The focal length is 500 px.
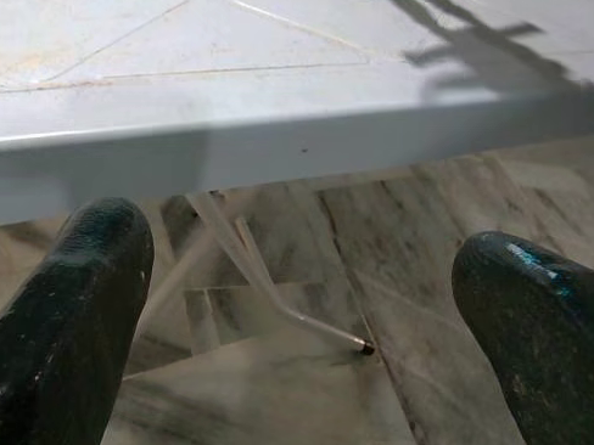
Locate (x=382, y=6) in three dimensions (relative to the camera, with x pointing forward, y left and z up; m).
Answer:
(0.284, -0.048, 0.123)

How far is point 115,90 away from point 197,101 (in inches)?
1.27

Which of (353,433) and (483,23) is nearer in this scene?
(483,23)

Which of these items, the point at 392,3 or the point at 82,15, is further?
the point at 392,3

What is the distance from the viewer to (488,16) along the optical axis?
30.9 centimetres

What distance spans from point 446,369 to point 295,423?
319 millimetres

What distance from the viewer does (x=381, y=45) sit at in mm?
255

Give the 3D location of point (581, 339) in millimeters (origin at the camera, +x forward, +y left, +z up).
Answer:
(69, -38, -16)

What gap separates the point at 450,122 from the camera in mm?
236

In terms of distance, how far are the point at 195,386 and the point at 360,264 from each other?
42.5 cm

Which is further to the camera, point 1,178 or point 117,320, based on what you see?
point 1,178

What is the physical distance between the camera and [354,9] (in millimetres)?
276

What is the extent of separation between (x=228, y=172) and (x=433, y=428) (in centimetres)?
84.2

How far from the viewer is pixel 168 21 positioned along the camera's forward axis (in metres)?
0.23

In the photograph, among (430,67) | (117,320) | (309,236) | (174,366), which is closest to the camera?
(117,320)

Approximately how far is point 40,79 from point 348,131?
0.13m

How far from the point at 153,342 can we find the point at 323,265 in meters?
0.37

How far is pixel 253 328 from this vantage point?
907 mm

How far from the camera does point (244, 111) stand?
19.8 centimetres

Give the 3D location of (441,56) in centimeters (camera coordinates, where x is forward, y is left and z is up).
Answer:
(25.9, -7.4, 8.6)

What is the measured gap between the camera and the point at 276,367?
2.897 ft

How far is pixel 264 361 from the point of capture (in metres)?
0.88

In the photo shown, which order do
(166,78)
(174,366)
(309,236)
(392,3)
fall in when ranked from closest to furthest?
(166,78) < (392,3) < (174,366) < (309,236)
